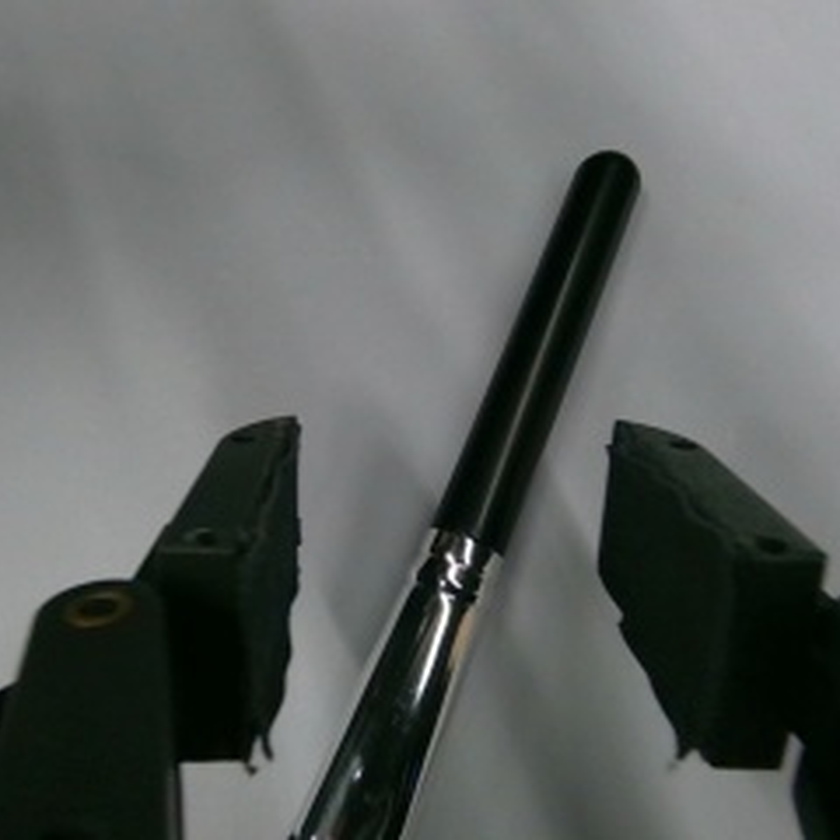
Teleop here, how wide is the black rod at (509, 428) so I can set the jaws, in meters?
Approximately 0.01m
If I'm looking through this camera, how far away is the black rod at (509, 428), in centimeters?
Approximately 12cm
